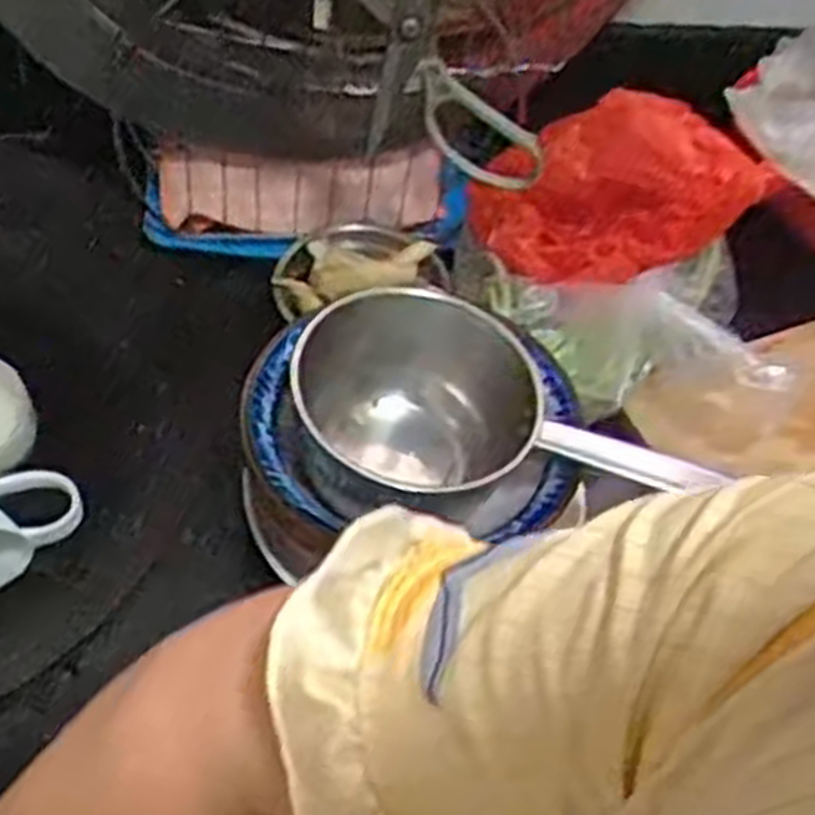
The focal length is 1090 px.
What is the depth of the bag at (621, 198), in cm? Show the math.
Edge pixels: (507, 271), (703, 116)
Actual size ≈ 16.6 cm
Size in pixels = √((703 - 507)² + (271 - 116)²) = 250 px
Distance from the camera = focal length × actual size / size in pixels = 1090 × 16.6 / 250 = 72.4 cm
